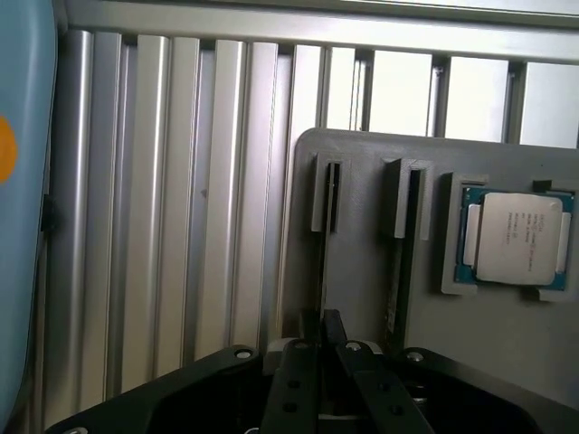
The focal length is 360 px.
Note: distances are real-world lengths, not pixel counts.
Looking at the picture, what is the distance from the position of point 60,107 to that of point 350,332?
187 mm

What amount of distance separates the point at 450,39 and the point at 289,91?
0.09 m

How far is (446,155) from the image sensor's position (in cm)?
17.7

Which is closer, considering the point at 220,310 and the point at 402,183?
the point at 402,183

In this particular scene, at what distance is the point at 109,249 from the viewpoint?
7.27 inches

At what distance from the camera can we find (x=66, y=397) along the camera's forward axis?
18.6cm

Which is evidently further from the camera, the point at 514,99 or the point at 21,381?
the point at 514,99

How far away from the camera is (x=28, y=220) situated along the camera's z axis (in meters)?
0.15

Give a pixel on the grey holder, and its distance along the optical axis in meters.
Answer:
[362,290], 0.180 meters

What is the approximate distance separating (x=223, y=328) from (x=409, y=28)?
183 mm

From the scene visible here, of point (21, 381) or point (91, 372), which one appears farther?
point (91, 372)

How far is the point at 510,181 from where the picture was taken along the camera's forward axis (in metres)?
0.18

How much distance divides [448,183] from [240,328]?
12.8 centimetres

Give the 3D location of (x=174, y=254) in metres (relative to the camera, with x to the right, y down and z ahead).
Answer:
(-0.060, 0.017, 0.185)

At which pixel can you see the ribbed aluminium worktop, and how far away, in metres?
[180,226], 0.185 metres

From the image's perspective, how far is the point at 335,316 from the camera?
0.14m

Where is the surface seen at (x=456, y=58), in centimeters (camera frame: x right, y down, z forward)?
(8.7, -8.4, 18.2)

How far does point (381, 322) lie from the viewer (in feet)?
0.59

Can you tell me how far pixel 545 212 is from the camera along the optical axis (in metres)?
0.16

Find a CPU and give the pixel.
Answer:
(517, 237)
